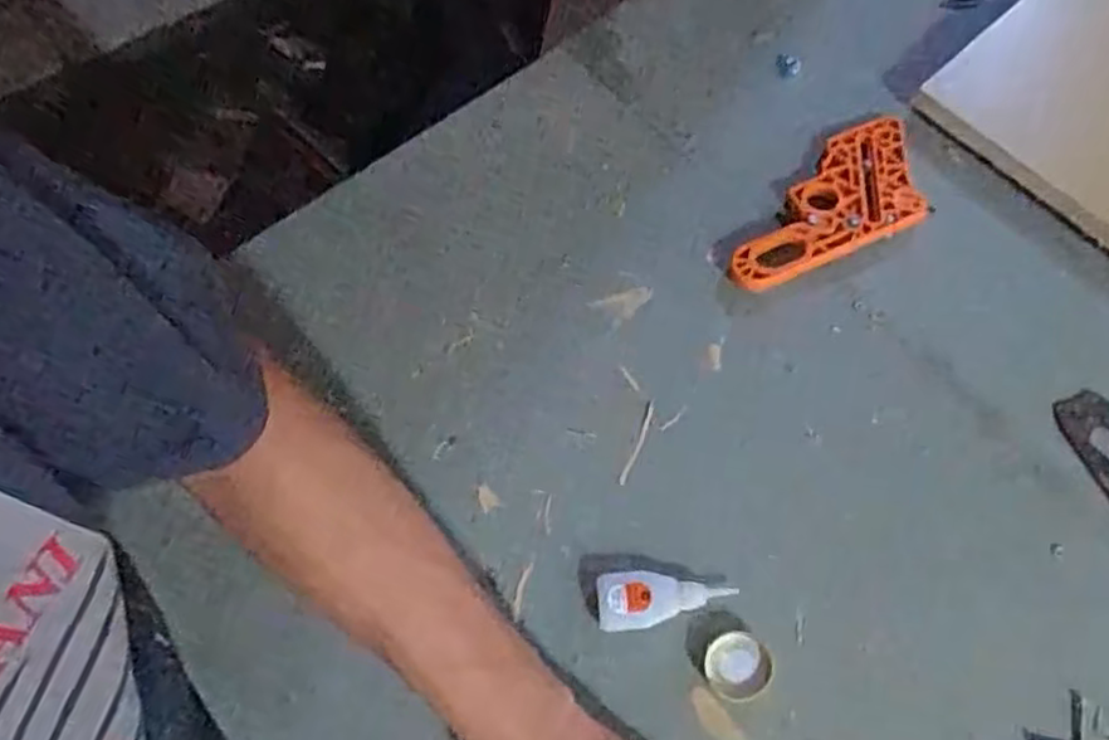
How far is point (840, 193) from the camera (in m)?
0.642
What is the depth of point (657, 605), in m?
0.518
